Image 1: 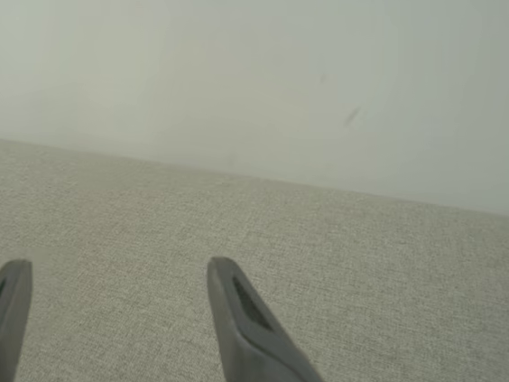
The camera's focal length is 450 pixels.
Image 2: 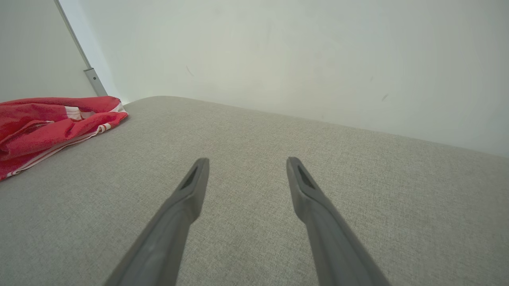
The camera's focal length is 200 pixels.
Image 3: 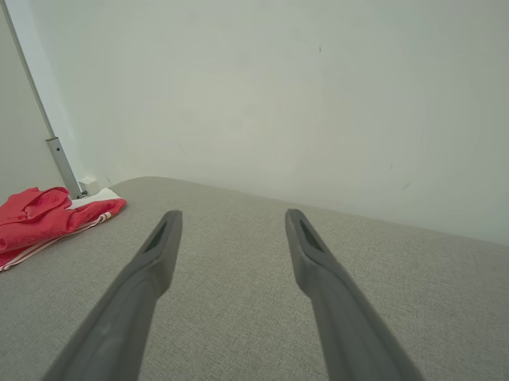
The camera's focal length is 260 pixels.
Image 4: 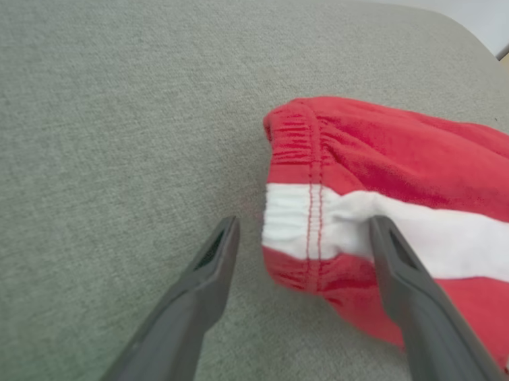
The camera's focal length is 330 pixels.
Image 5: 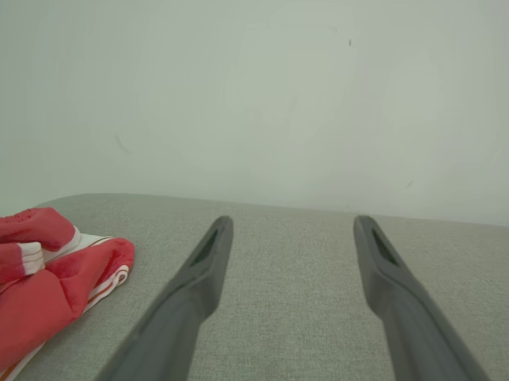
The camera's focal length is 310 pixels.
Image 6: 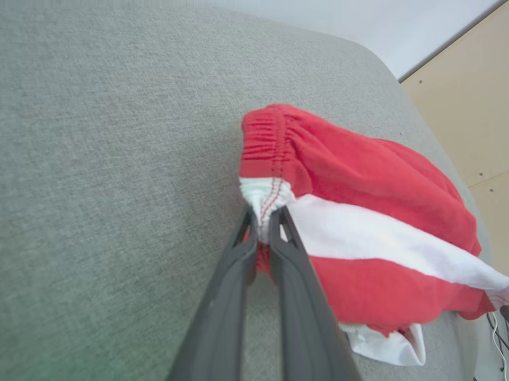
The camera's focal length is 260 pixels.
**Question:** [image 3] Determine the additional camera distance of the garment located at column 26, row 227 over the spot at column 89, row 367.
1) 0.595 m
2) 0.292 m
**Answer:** 2

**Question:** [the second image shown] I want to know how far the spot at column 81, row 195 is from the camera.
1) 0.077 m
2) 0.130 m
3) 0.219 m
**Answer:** 3

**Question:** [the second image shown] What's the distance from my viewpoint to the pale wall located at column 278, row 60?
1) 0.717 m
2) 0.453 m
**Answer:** 2

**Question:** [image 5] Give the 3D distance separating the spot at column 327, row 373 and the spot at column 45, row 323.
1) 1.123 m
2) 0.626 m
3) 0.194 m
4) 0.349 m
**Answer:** 3

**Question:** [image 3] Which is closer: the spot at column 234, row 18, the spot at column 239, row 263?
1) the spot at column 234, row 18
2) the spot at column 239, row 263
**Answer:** 2

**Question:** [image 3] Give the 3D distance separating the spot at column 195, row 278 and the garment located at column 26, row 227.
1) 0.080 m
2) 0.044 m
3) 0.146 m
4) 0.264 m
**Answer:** 4

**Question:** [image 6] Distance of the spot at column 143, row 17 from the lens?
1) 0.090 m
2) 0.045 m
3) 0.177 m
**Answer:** 3

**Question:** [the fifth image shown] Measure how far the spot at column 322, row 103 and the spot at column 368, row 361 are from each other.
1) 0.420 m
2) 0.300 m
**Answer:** 1

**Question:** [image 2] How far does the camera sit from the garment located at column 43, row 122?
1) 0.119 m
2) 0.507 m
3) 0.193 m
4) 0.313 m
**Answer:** 4

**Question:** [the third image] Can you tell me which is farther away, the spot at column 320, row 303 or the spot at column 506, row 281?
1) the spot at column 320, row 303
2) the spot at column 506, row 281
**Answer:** 2

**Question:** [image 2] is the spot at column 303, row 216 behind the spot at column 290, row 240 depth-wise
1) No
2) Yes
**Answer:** 1

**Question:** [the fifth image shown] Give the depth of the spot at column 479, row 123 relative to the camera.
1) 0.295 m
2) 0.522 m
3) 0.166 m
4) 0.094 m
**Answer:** 2

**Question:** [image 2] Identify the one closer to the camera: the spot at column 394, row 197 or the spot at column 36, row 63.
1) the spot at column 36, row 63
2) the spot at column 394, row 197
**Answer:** 2

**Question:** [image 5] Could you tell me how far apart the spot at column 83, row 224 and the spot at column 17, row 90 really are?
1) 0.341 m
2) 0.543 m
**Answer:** 1

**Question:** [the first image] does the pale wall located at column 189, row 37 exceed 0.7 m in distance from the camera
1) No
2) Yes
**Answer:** 1

